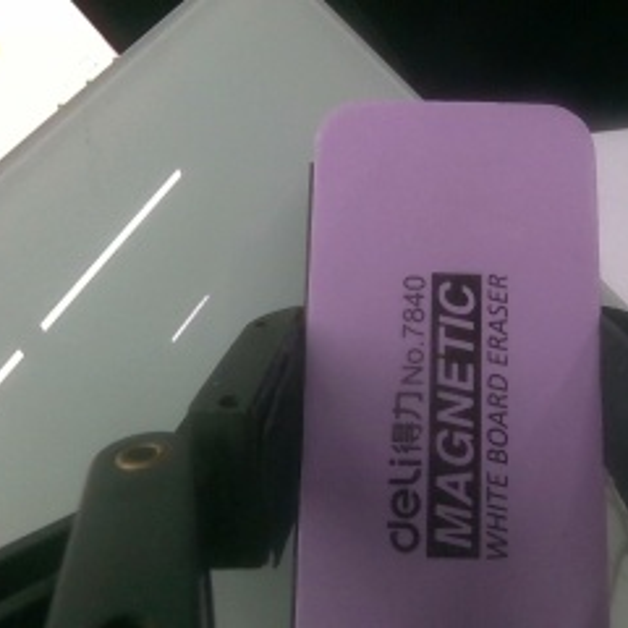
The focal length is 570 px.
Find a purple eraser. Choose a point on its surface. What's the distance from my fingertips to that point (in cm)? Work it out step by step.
Where the fingertips would meet: pixel (441, 352), depth ≈ 11.4 cm
Purple eraser: pixel (451, 482), depth ≈ 8.0 cm
Forward = object depth - fingertip depth = 8.0 - 11.4 = -3.4 cm
Right of the fingertips ≈ -0.1 cm
Down from the fingertips ≈ 1.6 cm
Distance = sqrt(forward^2 + right^2 + down^2) = sqrt((-3.4)^2 + (-0.1)^2 + 1.6^2) = 3.8 cm
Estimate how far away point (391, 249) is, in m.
0.09
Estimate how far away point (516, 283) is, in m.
0.09
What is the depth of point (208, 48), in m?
0.13
